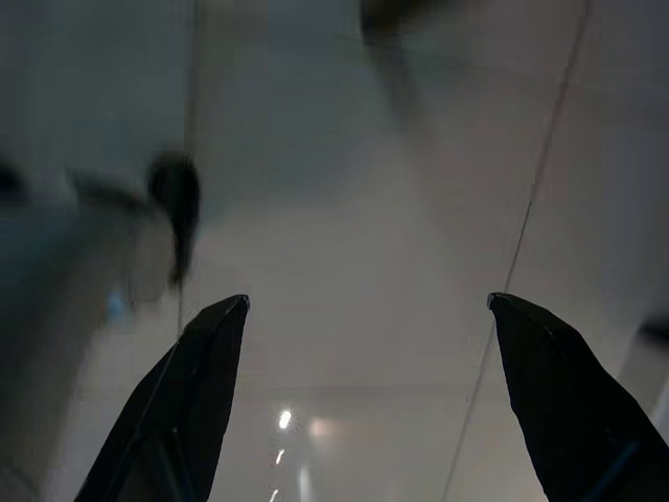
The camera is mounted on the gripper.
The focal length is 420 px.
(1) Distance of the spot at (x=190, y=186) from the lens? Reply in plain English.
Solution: 19.9 inches, roughly.
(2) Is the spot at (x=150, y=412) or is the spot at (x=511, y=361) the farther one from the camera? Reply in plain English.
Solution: The spot at (x=511, y=361) is farther.
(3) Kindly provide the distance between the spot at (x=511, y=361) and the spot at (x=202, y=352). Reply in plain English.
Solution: It's about 2.8 inches.
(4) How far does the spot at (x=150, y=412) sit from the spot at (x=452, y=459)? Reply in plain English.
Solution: It comes to 34.4 inches.
